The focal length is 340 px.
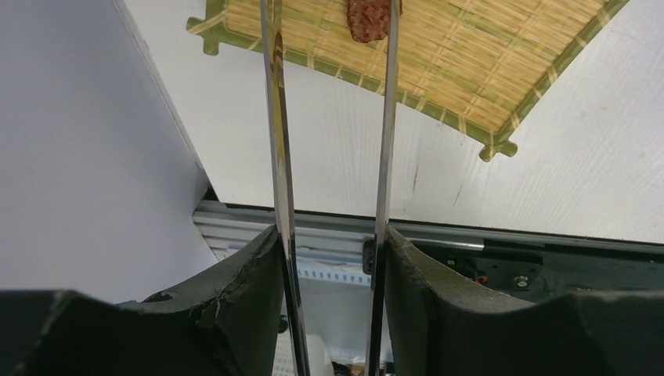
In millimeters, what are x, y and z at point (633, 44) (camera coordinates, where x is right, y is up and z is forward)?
(171, 85, 193)

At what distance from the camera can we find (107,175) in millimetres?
286

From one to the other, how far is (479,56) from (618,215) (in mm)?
216

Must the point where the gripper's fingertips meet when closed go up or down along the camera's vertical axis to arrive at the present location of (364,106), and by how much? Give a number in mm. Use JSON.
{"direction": "up", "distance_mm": 82}

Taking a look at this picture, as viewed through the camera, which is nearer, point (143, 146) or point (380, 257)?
point (380, 257)

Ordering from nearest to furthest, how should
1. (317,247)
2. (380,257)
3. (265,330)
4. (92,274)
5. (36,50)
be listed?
(265,330), (380,257), (36,50), (92,274), (317,247)

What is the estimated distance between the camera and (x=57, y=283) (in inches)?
10.03

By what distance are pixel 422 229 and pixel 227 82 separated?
23.9cm

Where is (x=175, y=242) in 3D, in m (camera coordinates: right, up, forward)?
(-0.189, -0.060, 0.399)

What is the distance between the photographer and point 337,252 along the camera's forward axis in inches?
16.58

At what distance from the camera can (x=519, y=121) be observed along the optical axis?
21.7 cm

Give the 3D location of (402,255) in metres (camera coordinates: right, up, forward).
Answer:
(0.020, -0.020, 0.104)

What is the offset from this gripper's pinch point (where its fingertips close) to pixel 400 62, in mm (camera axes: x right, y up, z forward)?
(42, 100, 65)

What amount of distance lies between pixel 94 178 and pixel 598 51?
1.205 ft

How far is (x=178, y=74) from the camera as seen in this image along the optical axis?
0.852 ft

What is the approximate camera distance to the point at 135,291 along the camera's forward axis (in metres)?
0.34

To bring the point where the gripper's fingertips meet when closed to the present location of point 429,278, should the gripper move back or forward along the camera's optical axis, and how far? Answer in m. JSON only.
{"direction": "back", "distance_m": 0.064}

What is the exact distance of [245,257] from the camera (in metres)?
0.10

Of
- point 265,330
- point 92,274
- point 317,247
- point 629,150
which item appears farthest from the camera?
point 317,247

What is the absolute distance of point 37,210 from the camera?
23.2 cm

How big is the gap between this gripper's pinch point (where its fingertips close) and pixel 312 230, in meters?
0.24

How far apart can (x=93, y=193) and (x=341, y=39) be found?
0.23m

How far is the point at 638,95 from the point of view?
0.21m

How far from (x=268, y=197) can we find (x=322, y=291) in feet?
0.74

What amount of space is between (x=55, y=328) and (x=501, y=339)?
0.166ft

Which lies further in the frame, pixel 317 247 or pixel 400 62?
pixel 317 247

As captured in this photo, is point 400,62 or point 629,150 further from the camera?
point 629,150
